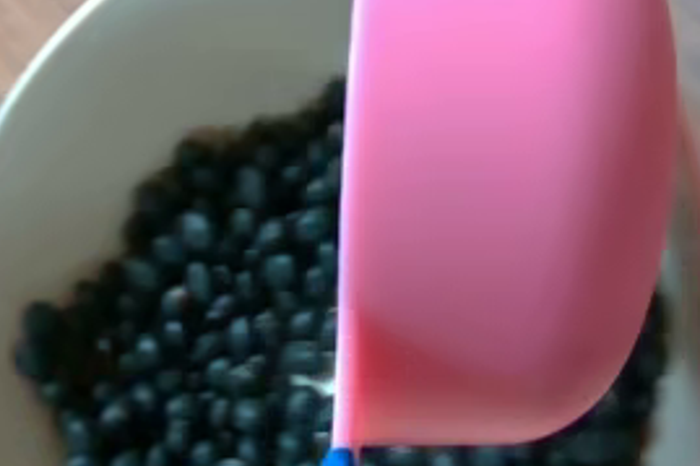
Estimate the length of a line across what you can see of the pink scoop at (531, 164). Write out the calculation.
Actual span ≈ 3.9 cm
Opposite edges: (344, 157), (672, 171)
Apparent span = √((672 - 344)² + (171 - 157)²) = 328 px
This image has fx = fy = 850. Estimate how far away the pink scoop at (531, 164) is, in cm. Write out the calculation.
Distance from the camera = focal length × actual span / apparent span = 850 × 3.9 / 328 = 10.1 cm
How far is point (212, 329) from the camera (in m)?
0.213
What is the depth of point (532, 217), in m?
0.093
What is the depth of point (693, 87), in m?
0.218
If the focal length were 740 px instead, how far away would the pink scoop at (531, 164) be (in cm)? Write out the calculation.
Distance from the camera = focal length × actual span / apparent span = 740 × 3.9 / 328 = 8.8 cm
